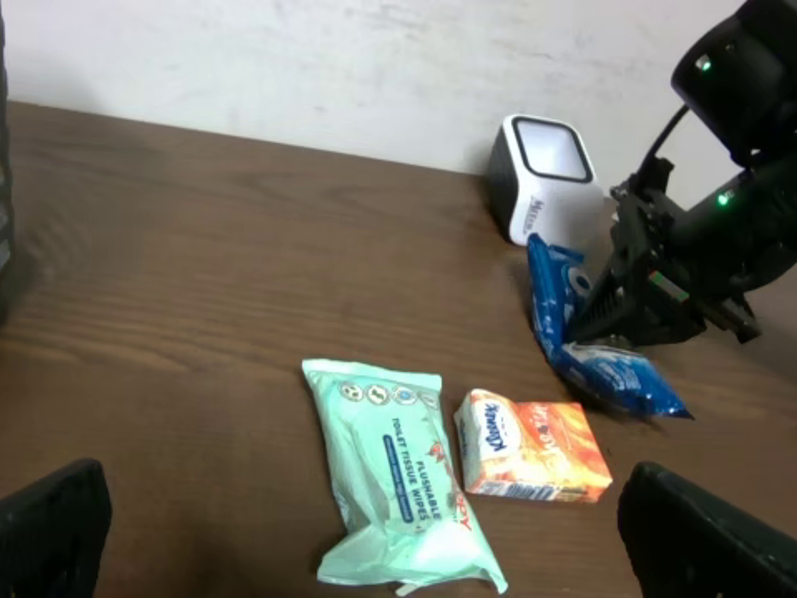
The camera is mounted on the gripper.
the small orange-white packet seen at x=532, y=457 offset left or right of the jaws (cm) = right: 8.9
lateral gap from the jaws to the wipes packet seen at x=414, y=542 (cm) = right: 2.4
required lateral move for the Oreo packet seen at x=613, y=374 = right
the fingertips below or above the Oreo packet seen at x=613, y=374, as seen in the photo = below
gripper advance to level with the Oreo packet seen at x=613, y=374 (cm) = 21.4
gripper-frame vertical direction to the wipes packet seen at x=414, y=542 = down
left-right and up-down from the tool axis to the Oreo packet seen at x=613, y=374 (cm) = right: 16.0, down: 11.9
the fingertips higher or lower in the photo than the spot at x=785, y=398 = lower
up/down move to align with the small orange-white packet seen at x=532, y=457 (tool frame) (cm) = down: 12.2
